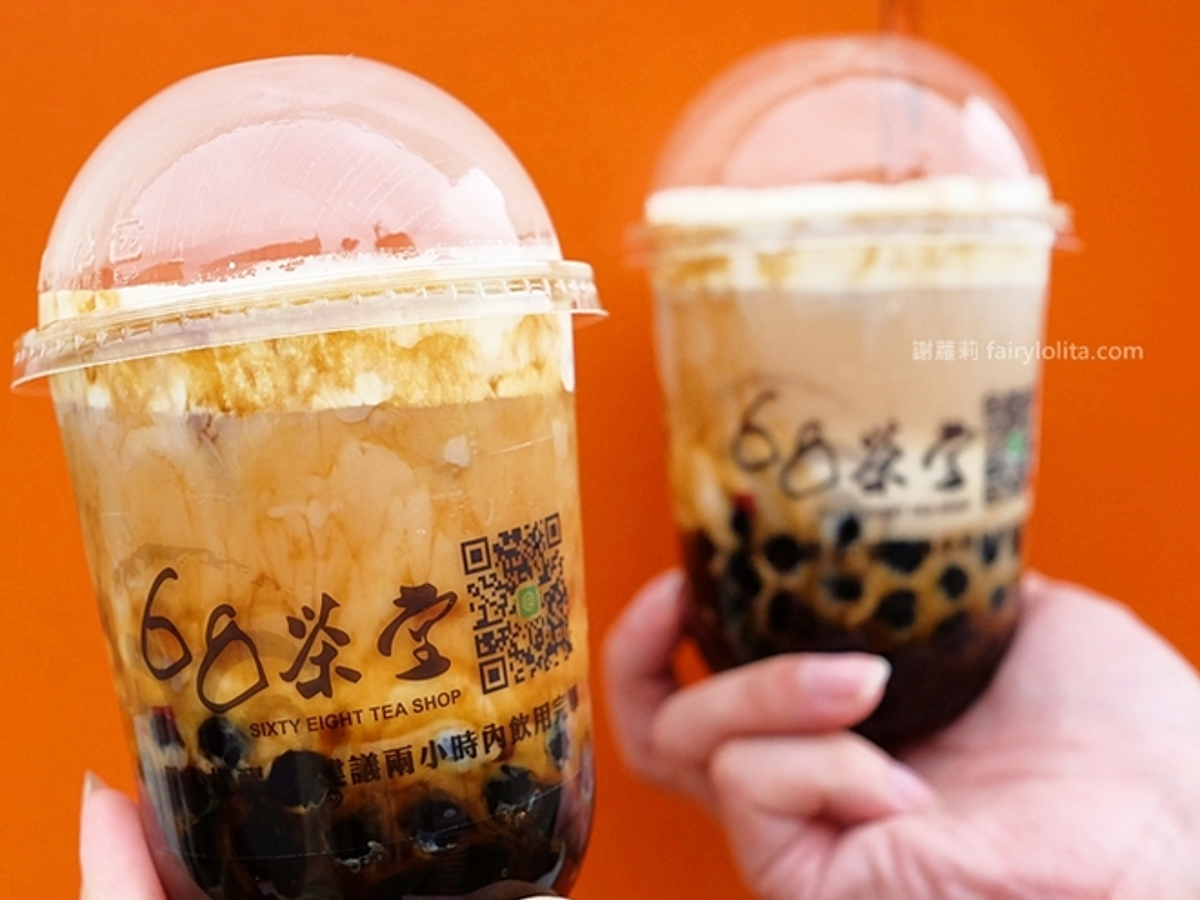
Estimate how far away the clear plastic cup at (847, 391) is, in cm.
34.4
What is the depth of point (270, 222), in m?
0.232
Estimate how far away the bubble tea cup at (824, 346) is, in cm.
34.4
